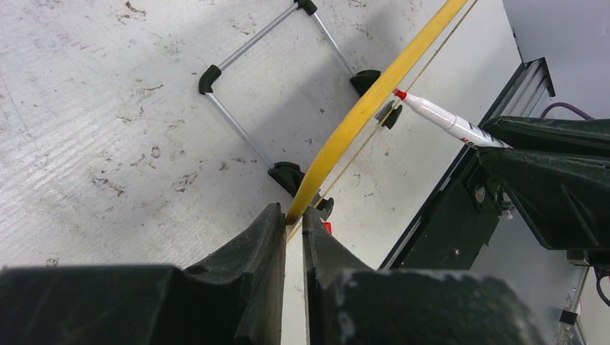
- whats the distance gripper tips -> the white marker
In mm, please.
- 93 mm
